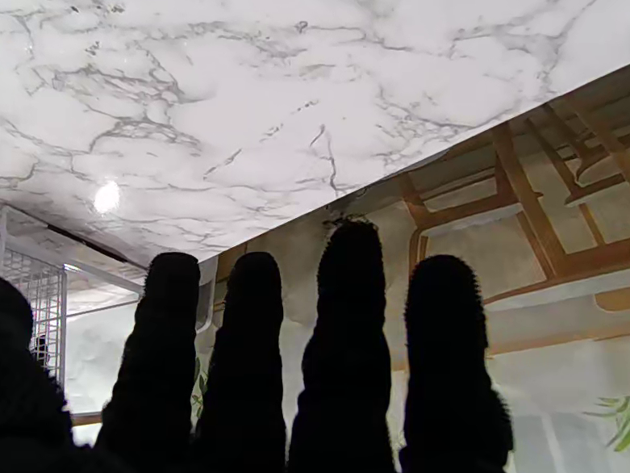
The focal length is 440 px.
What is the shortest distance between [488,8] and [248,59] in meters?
0.129

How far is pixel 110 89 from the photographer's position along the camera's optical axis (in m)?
0.242

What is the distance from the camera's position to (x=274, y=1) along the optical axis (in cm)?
21.6

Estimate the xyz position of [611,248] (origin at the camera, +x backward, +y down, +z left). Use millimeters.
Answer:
(-524, 13, -305)

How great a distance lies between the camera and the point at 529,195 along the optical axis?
0.597m

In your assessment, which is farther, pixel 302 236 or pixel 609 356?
pixel 302 236

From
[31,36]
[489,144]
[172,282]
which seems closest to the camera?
[172,282]

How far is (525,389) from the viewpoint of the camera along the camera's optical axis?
51.3 centimetres

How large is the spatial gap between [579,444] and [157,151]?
0.477 meters

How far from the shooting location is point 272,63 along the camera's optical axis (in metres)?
0.255

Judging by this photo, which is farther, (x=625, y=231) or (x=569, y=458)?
(x=625, y=231)

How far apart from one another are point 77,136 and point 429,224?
1.644ft

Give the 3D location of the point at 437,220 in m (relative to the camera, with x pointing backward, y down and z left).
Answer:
(-0.657, -0.022, -0.165)

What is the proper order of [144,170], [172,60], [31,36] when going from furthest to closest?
1. [144,170]
2. [172,60]
3. [31,36]

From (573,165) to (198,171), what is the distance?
46.2 cm

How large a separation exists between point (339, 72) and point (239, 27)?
73 mm

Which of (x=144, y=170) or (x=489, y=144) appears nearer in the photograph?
(x=144, y=170)

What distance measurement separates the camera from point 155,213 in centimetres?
40.3

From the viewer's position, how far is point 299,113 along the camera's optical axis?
0.305 m

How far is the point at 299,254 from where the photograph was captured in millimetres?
788

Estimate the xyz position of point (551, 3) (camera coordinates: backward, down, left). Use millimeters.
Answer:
(-262, -124, -123)

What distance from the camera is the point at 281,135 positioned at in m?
0.325
